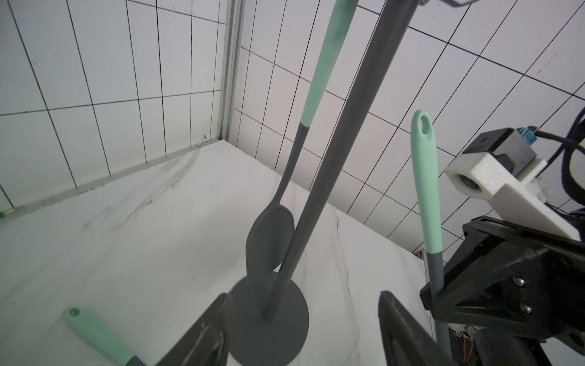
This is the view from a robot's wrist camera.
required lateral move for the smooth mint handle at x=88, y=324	left
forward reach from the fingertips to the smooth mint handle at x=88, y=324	3.5 in
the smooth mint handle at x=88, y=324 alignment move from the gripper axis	left: 10.4 in / down: 6.6 in
